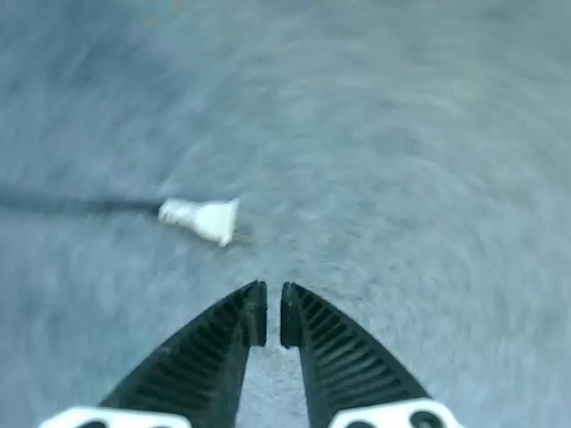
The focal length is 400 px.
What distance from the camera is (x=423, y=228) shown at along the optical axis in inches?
9.64

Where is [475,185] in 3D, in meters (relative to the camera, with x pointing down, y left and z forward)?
(-0.018, -0.111, 0.249)

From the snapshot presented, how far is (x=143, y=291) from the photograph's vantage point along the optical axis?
0.222 metres

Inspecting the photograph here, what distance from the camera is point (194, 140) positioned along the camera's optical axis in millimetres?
221

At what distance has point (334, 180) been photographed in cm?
23.3

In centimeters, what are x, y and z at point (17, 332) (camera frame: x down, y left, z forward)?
(6.2, 14.7, 21.3)

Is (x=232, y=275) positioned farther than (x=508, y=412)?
No

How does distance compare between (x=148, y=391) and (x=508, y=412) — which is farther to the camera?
(x=508, y=412)

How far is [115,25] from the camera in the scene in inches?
8.38

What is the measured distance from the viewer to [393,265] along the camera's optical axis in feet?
0.800

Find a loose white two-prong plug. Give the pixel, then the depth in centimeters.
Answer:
(201,218), 22.4 centimeters

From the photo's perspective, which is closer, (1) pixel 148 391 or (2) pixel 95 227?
(1) pixel 148 391

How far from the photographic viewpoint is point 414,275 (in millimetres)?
247

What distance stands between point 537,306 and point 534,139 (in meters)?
0.107

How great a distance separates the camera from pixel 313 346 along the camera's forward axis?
0.325ft

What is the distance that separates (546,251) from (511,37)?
136 millimetres

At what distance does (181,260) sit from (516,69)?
0.232 metres

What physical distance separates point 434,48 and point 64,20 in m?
0.205
